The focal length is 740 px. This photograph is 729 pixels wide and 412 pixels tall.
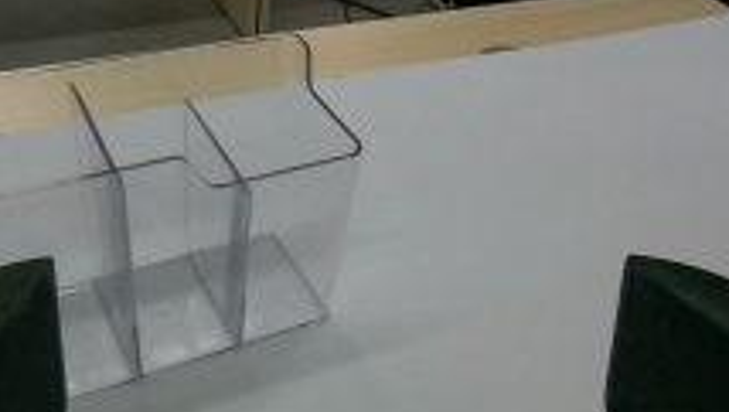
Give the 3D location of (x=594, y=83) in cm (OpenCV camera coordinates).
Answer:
(14.5, -7.8, 49.6)

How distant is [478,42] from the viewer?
0.566m

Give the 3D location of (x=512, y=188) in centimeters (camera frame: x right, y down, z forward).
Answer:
(7.5, -0.8, 39.6)

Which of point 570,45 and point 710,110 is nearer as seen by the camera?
point 710,110

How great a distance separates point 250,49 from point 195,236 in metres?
0.074

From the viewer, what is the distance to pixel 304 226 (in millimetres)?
263

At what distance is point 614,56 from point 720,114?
79 mm

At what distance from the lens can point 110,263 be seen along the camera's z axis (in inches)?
8.98

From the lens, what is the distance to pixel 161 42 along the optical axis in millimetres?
1846

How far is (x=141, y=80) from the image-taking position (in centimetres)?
25.5

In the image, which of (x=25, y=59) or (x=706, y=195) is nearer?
(x=706, y=195)

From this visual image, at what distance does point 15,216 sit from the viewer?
0.676 feet

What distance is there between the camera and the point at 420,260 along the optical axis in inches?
13.48

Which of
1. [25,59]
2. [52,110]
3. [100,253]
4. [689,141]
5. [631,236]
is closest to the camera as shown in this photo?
[100,253]

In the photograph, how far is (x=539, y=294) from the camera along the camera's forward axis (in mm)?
338

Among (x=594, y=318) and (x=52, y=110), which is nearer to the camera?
(x=52, y=110)

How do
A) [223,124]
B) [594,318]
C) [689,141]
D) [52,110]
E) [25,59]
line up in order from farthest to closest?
[25,59]
[689,141]
[594,318]
[223,124]
[52,110]

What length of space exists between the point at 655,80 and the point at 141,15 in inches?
66.46

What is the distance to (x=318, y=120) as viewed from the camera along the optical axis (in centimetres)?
28.1

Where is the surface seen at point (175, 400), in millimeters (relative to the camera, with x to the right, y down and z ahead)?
(-70, 72, 263)

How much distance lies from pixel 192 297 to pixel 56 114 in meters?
0.079

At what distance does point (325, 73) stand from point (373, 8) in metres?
1.644

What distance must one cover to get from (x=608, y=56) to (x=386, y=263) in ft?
0.902
